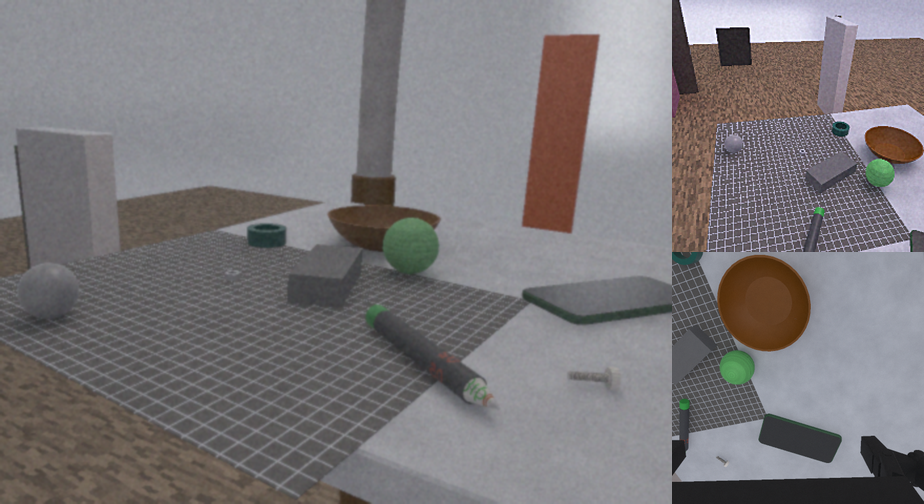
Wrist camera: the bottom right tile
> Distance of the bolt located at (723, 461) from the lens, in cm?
around 58.3 centimetres
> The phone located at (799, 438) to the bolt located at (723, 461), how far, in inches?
around 7.4 inches
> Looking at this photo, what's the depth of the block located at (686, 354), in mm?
around 448 millimetres
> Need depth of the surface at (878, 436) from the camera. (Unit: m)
around 0.509 metres
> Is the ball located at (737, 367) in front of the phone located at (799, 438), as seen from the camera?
yep
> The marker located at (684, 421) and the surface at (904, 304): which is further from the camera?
the marker located at (684, 421)
